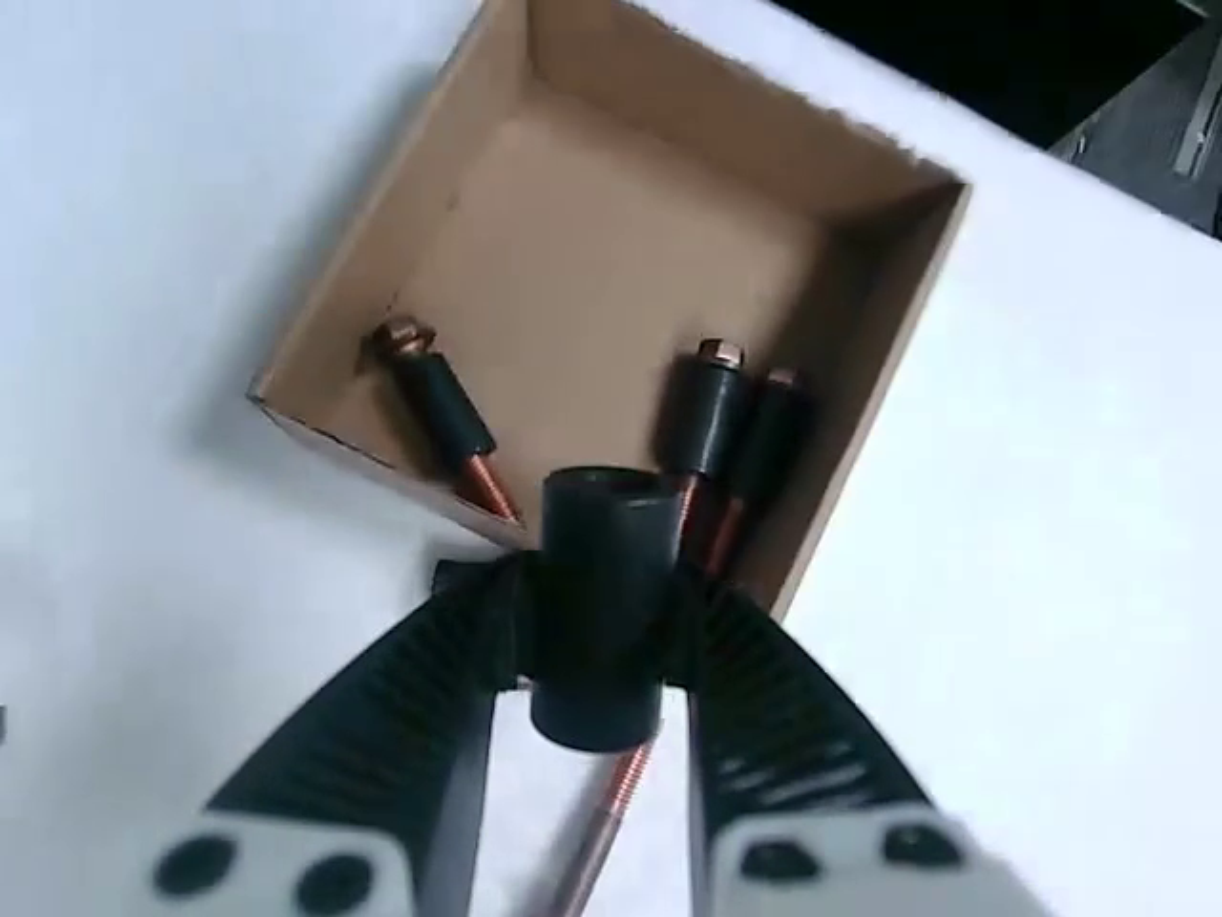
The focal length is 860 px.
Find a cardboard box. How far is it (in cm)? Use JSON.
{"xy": [604, 195], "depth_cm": 29.2}
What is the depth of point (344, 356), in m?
0.256
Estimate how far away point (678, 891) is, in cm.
24.8
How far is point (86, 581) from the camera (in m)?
0.243
